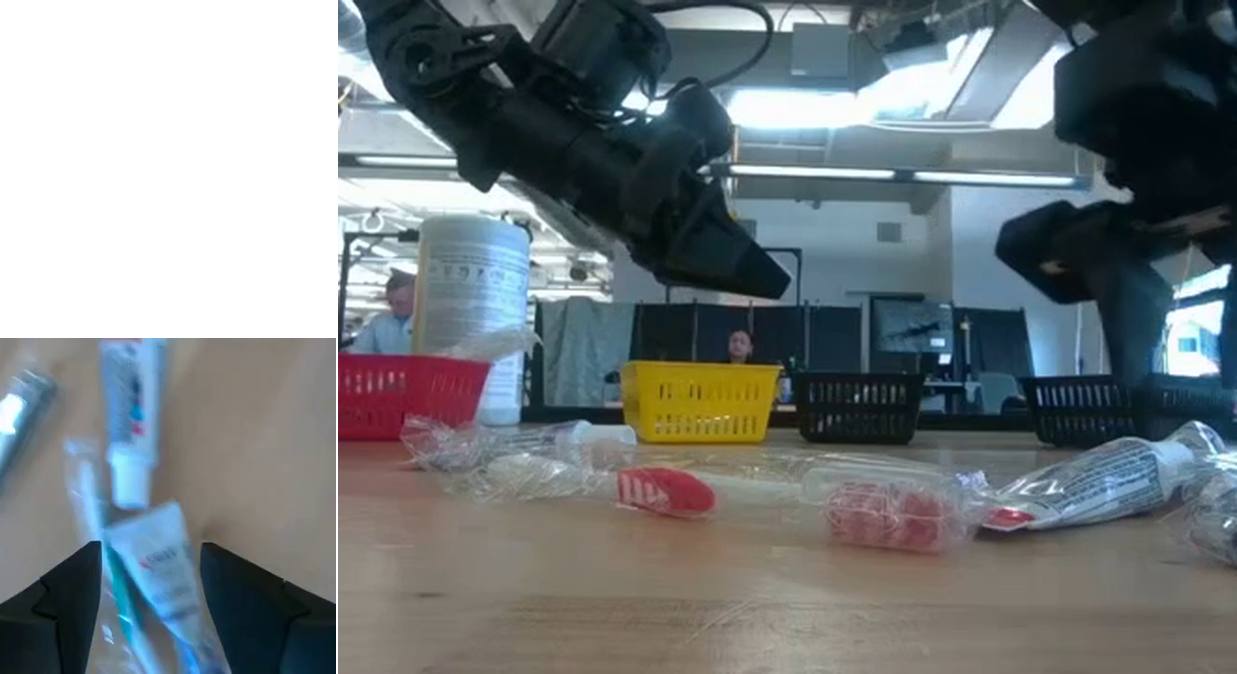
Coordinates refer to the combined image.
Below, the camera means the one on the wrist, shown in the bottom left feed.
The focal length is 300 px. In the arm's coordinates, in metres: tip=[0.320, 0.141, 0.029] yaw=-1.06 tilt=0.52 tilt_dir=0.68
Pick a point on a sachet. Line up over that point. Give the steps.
Sachet: at (157, 566)
Spot straight below the gripper: (154, 555)
Gap right in the picture ≈ 0.001 m
Gap up in the picture ≈ -0.005 m
Picture right, in the arm's axes = (cos(yaw), sin(yaw)) = (cos(-1.06), sin(-1.06)) = (0.489, -0.872)
Picture up, in the arm's axes = (-sin(yaw), cos(yaw)) = (0.872, 0.489)
Move = gap right × picture right + gap up × picture up = 0.001 × (0.489, -0.872) + (-0.005) × (0.872, 0.489) = (-0.004, -0.003) m
Target = tip + move = (0.320, 0.141) + (-0.004, -0.003) = (0.316, 0.138) m
Length of the move = √((-0.004)² + (-0.003)²) = 0.005 m
Lined up already (within 0.02 m)? 0.005 < 0.02, so yes
